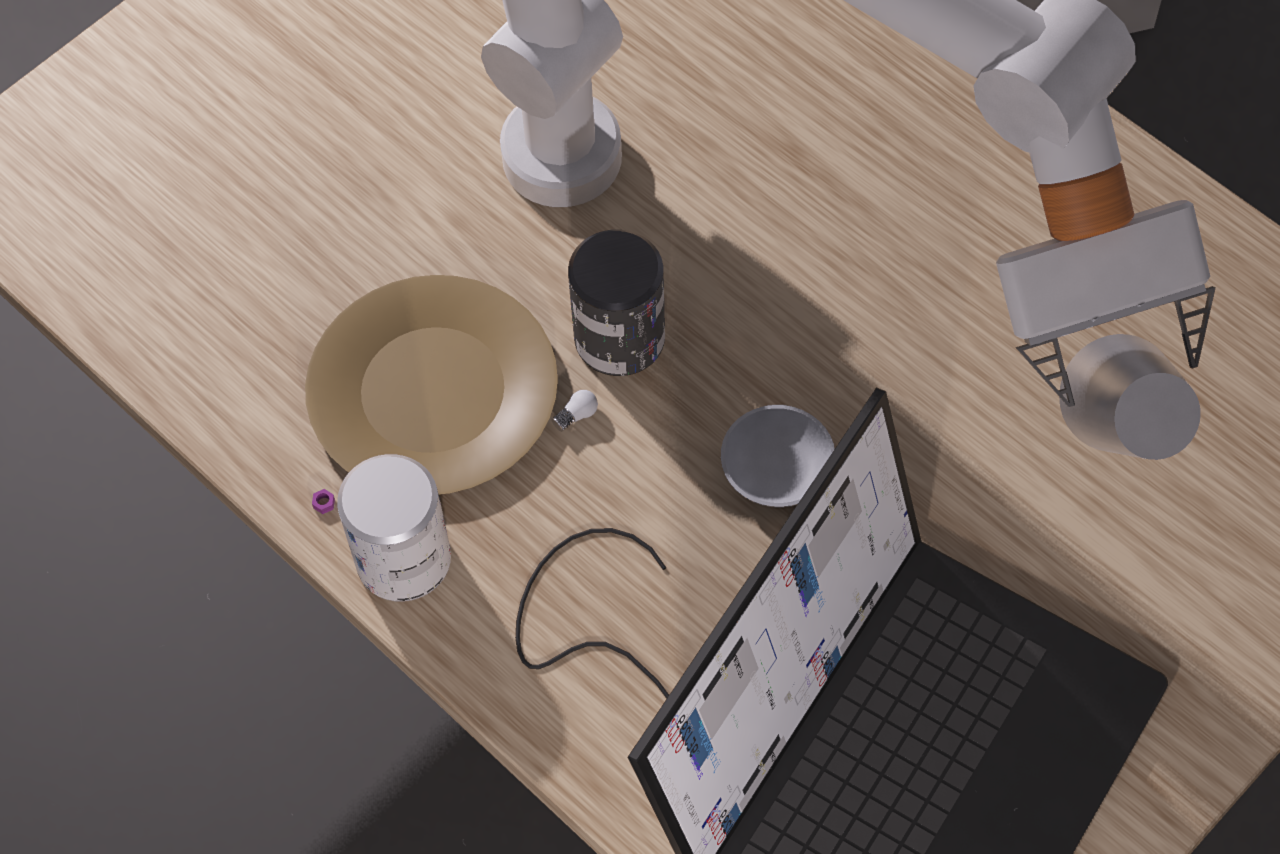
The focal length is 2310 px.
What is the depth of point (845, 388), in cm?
185.3
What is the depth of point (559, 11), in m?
1.757
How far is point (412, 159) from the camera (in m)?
1.968
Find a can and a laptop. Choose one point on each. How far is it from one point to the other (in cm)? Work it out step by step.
Can: at (617, 302), depth ≈ 176.8 cm
Laptop: at (887, 694), depth ≈ 171.6 cm
Offset across the image ≈ 35.6 cm
Depth offset = 176.8 - 171.6 = 5.2 cm
Straight-line distance = √(offset across the image² + depth offset²) = √(35.6² + 5.2²) = 36.0 cm
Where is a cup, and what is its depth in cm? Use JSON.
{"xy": [1129, 399], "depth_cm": 159.4}
